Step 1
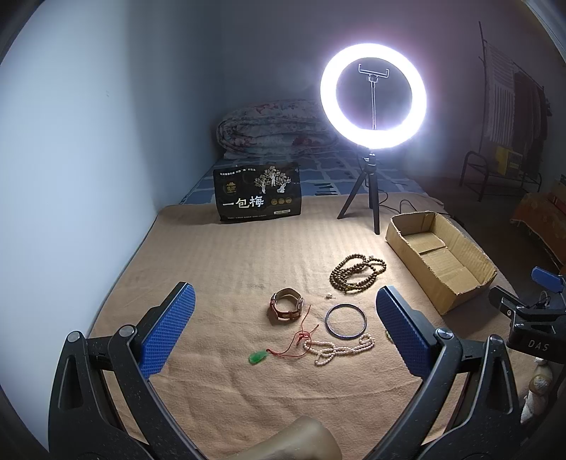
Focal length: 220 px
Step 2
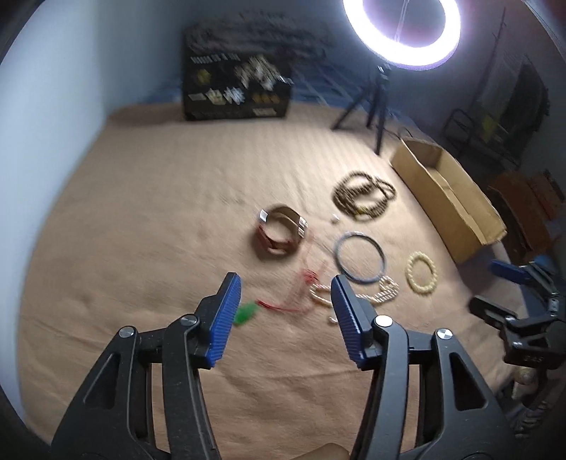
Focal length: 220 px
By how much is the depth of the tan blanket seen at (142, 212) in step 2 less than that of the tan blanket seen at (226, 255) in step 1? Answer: 0.234 m.
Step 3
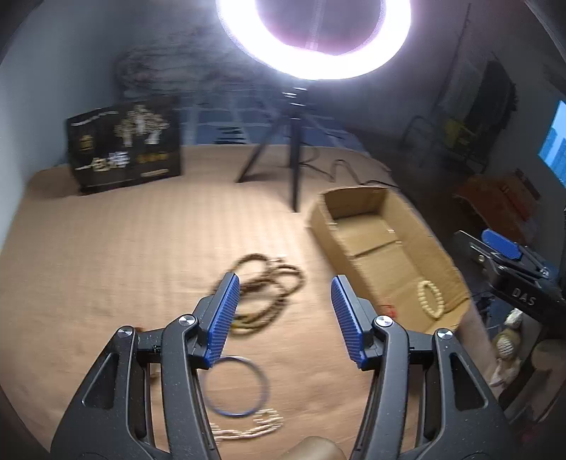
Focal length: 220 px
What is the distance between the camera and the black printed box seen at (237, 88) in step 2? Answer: 0.372 m.
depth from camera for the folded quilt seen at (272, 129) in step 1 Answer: 1.135 m.
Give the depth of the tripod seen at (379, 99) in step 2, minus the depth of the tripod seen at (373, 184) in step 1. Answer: -0.134 m.
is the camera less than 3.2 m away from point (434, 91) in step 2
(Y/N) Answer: Y.
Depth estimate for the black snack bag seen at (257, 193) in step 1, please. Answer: 0.571 m.
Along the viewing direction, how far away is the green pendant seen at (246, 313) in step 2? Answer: 0.195 m.
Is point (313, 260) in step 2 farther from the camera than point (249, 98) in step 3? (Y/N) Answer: N.
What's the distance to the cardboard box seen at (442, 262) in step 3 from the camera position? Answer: 0.274 m.
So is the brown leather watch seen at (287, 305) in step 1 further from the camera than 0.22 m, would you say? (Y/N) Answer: Y.
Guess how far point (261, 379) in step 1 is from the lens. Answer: 0.243 m.
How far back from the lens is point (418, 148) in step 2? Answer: 0.381 m.
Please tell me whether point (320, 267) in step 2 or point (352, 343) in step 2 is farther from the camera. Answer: Point (320, 267) in step 2.
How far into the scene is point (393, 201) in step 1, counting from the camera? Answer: 0.650 m.
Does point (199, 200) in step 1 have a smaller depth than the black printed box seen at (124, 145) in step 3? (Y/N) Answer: N.
